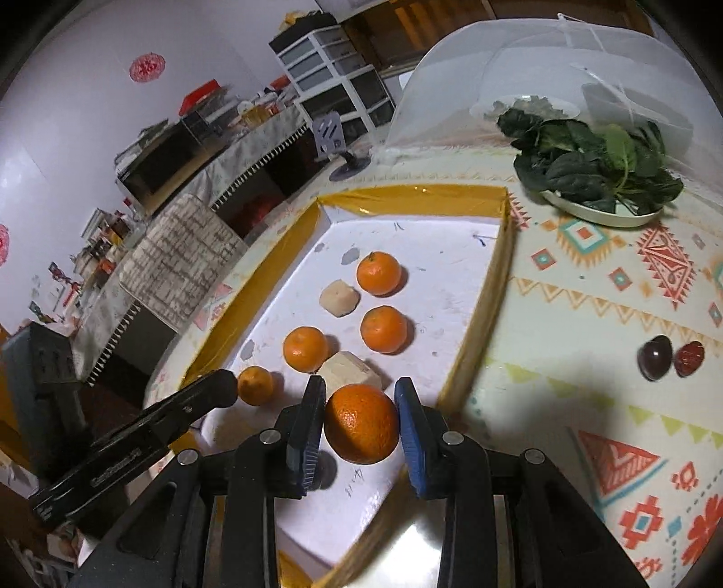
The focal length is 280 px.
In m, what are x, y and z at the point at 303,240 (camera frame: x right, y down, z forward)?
(-0.065, -0.087, 0.322)

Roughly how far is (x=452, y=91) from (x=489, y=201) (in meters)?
0.265

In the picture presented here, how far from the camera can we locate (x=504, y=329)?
17.1 cm

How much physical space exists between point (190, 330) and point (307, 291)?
0.765ft

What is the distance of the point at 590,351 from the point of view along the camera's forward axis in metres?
0.130

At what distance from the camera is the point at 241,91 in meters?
1.234

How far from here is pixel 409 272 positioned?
0.237 m

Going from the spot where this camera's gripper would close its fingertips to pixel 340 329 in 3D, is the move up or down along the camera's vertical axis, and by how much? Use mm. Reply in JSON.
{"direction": "up", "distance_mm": 22}

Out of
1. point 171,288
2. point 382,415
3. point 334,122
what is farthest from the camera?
point 171,288

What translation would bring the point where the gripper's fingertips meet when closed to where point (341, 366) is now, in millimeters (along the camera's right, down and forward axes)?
(-11, -3, 43)

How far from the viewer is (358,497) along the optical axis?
5.71 inches

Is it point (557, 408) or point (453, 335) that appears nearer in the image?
point (557, 408)

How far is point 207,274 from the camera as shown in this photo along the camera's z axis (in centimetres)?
85.7

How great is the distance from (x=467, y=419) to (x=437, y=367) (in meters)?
0.041

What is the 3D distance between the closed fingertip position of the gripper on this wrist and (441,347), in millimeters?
78

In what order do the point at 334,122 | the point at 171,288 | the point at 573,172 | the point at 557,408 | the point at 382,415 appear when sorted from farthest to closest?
1. the point at 171,288
2. the point at 334,122
3. the point at 573,172
4. the point at 557,408
5. the point at 382,415

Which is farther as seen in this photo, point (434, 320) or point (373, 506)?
point (434, 320)

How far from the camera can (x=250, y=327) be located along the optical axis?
28.9 cm

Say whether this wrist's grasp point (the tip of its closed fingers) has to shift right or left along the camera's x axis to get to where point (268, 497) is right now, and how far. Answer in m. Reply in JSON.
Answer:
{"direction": "left", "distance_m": 0.023}

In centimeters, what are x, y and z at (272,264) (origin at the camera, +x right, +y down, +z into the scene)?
(-9.5, -5.4, 29.9)

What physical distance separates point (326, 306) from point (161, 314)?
0.809 m

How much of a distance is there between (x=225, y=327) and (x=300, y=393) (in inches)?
4.65

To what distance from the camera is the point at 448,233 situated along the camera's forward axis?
242 millimetres

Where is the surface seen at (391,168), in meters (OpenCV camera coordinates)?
(0.053, -0.222, 0.384)

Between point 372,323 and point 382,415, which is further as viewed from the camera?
point 372,323

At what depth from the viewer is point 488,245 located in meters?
0.212

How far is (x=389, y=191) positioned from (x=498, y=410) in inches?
8.90
